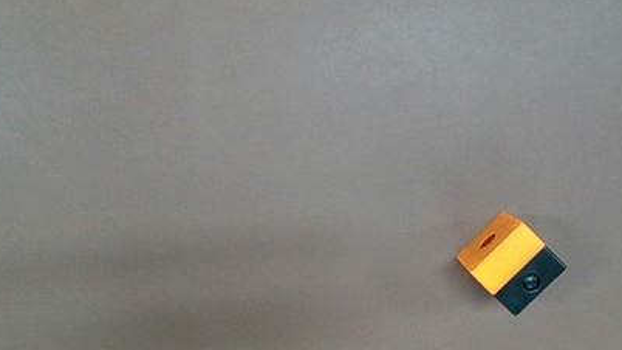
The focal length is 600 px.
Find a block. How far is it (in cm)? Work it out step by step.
Pixel: (506, 257)
Opposite edges: (481, 231), (539, 291)
Size in the image = sqrt((539 - 481)^2 + (291 - 231)^2) = 83 px
True size: about 8.8 cm
Depth = focal length * true size / size in the image = 600 * 8.8 / 83 = 63.6 cm
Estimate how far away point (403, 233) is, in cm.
66.0
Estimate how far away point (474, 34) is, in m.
0.634
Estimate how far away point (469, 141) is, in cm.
64.7
